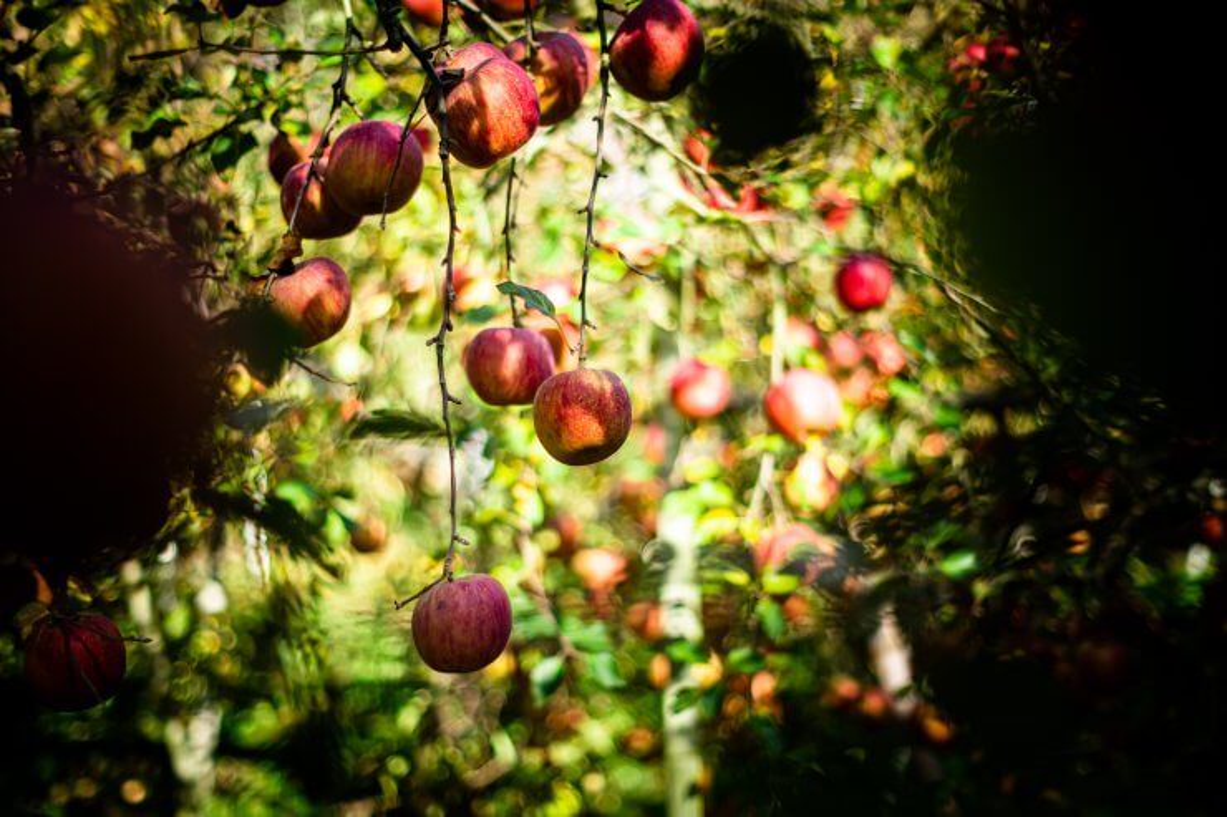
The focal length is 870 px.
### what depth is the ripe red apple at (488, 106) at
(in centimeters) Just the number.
48.8

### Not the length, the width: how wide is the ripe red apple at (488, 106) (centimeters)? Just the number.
7.0

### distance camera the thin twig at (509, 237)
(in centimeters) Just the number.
76.8

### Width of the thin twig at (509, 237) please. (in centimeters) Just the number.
0.6

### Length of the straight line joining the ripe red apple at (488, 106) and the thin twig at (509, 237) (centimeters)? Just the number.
28.2

